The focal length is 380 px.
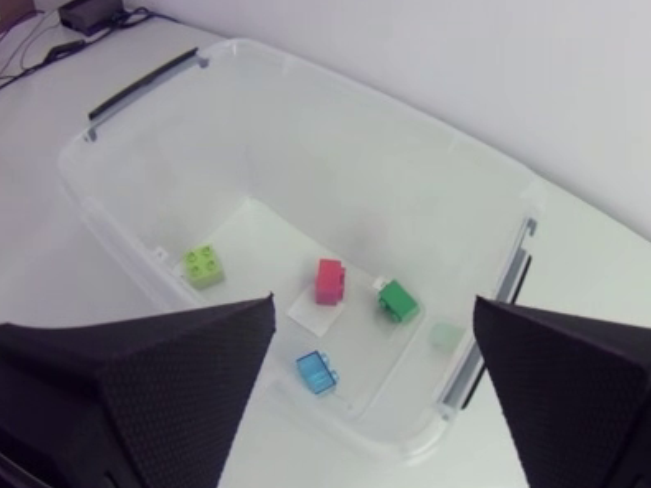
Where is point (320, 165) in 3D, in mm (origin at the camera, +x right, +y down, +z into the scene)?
(-5, -65, 311)

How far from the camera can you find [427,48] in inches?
17.05

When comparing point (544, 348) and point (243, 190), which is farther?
point (243, 190)

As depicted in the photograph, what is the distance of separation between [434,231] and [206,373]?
23.4 cm

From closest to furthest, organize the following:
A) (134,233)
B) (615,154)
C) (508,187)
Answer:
(508,187)
(134,233)
(615,154)

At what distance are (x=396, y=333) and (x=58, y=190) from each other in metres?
0.464

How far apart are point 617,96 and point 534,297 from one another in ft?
0.854

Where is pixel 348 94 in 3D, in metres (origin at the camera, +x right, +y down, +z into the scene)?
(0.015, -0.105, 0.249)

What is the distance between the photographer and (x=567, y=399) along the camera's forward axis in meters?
0.058

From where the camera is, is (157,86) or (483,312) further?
(157,86)

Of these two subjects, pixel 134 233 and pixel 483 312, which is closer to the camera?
pixel 483 312

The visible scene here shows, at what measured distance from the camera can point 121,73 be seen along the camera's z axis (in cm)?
56.5

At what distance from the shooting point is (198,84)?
279 mm

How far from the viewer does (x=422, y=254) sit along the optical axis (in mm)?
303

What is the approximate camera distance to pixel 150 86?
0.243 meters

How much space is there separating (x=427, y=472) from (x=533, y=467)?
0.240 metres

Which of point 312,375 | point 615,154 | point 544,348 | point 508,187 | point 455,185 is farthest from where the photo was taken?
point 615,154

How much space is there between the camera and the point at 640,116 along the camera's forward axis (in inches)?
12.09

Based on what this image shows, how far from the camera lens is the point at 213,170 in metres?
0.348

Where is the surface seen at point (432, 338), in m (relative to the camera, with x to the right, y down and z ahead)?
(0.097, 0.089, 0.330)

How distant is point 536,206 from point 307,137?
0.187 metres

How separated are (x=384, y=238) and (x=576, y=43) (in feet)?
1.028

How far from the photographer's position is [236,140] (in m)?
0.347
